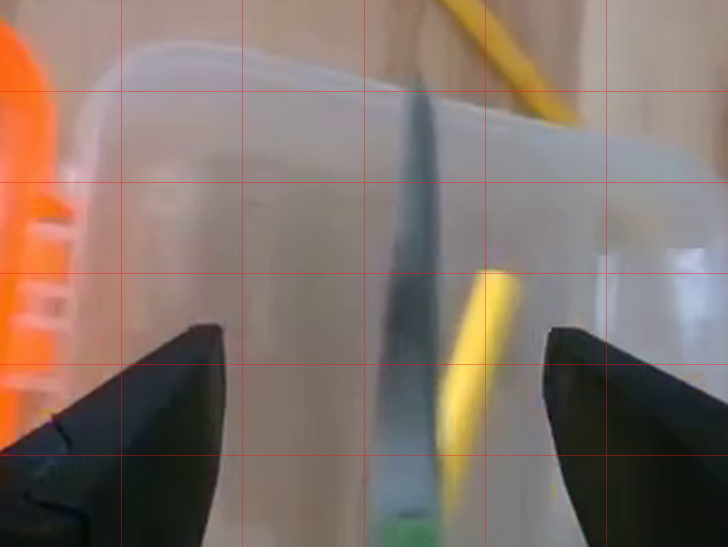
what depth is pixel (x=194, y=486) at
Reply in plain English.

About 89 mm from the camera.

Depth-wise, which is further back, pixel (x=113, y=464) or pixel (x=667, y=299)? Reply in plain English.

Pixel (x=667, y=299) sits farther back.

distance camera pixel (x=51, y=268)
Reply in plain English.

Roughly 116 mm from the viewpoint.

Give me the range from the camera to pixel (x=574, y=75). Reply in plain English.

Depth: 195 mm.

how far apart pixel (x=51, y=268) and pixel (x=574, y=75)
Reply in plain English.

They're about 137 mm apart.

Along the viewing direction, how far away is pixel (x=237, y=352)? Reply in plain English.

That's 159 mm.

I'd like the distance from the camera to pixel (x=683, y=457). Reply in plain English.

That's 75 mm.

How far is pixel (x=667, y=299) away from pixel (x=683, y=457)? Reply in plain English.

132 mm

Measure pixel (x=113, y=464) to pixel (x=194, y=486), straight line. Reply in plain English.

Just about 24 mm.

